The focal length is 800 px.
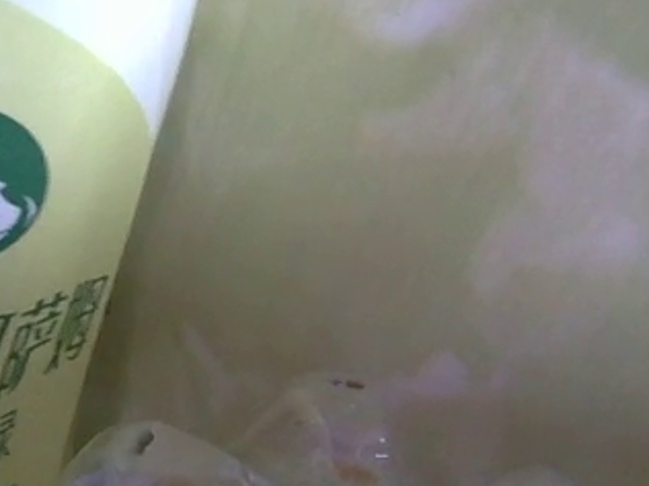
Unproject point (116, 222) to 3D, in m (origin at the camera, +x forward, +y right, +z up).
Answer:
(0.091, -0.024, 0.002)

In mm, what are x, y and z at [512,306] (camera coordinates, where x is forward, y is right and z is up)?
(94, 22, -7)

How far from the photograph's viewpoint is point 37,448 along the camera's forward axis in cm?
9.6

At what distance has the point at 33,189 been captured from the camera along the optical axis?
0.077 metres

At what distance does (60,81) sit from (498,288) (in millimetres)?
53

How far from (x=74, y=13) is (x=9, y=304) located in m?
0.030

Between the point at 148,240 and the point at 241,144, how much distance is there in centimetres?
2.3

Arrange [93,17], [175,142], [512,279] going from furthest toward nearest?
[175,142]
[512,279]
[93,17]

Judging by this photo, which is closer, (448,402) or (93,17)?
(93,17)

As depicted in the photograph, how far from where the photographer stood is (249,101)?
4.22 inches

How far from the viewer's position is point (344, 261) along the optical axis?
0.342 ft

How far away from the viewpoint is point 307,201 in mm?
106

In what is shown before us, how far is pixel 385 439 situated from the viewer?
105 mm

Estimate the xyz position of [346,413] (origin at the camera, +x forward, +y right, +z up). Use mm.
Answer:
(106, 3, -23)

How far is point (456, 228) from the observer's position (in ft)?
0.315

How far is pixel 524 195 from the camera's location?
0.091 meters

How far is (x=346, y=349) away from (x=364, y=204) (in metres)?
0.020

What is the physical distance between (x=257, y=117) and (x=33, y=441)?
50 millimetres

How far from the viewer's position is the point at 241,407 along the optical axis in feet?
0.385

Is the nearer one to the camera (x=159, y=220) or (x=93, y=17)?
(x=93, y=17)

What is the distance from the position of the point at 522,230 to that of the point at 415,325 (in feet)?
0.060

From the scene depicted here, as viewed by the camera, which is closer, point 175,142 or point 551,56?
point 551,56

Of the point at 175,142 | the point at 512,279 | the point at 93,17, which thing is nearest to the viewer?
the point at 93,17
